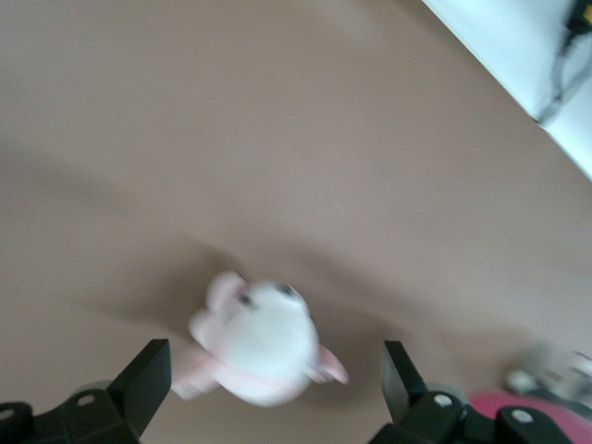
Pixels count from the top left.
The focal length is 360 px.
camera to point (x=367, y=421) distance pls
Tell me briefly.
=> From where the picture was taken, point (x=367, y=421) is about 59.8 cm away.
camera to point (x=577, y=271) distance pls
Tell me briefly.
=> From where the picture was taken, point (x=577, y=271) is about 72.7 cm away.
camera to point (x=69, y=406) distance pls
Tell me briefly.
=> From where the picture was taken, point (x=69, y=406) is about 10.2 cm away.
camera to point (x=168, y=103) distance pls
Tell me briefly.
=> From where the picture was taken, point (x=168, y=103) is about 38.3 cm away.
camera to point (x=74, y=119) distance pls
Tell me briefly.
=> From where the picture was taken, point (x=74, y=119) is about 35.5 cm away.
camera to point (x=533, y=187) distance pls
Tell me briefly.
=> From where the picture was taken, point (x=533, y=187) is about 62.4 cm away.
